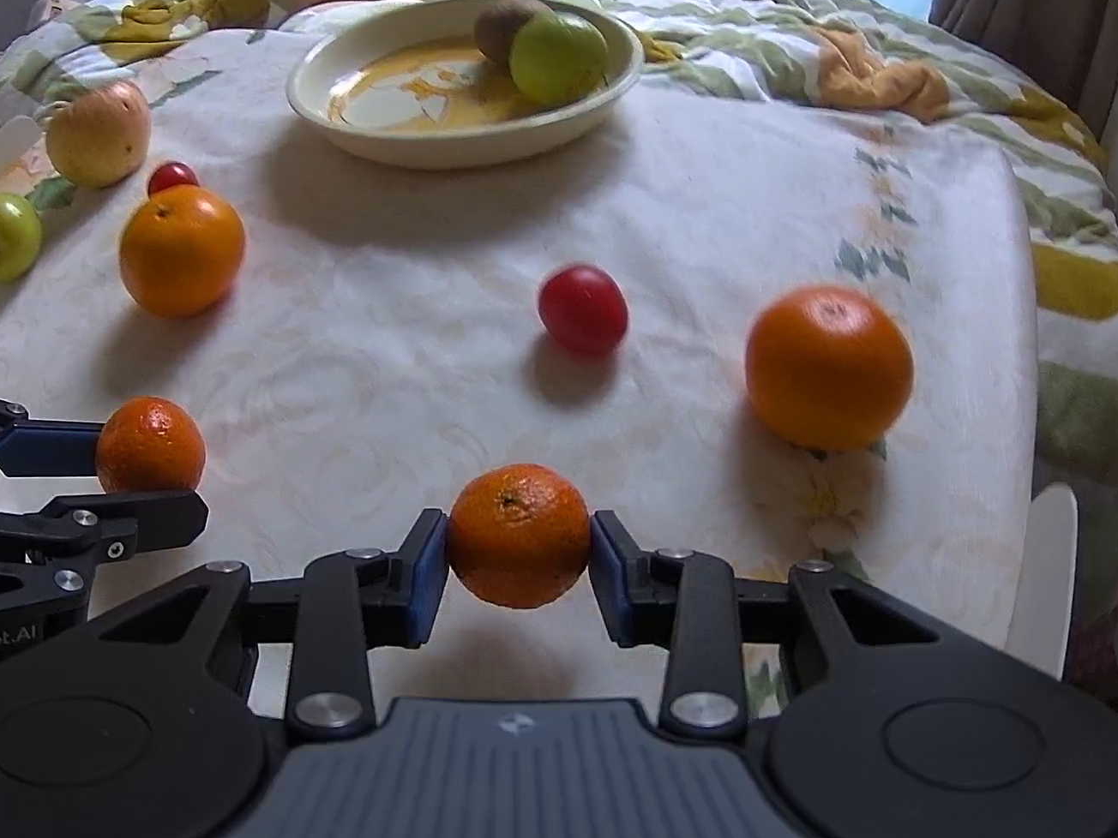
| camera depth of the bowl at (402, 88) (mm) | 348 |
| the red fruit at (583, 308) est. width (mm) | 29 |
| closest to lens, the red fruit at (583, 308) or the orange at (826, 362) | orange |
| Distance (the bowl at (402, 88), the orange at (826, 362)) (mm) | 288 |
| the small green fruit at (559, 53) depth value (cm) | 28.8 |
